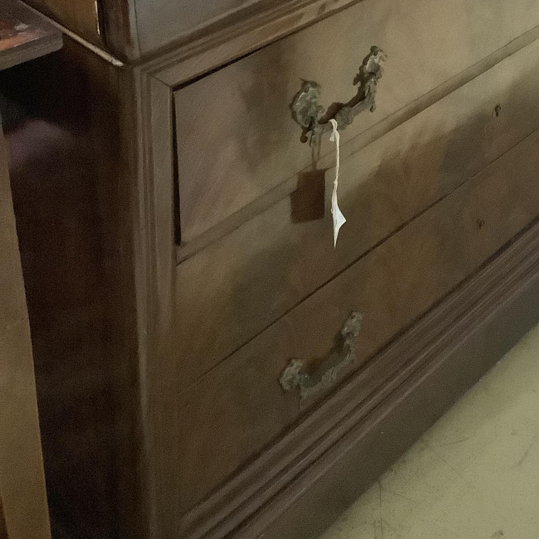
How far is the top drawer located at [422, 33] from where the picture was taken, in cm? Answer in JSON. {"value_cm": 180.6}
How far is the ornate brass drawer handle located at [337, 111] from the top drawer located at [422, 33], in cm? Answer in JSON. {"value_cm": 16.4}
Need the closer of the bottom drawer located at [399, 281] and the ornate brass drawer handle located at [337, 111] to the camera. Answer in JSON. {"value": "ornate brass drawer handle"}
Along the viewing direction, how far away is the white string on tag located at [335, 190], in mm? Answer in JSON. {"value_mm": 1755}
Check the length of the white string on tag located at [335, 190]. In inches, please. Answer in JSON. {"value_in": 5.7}
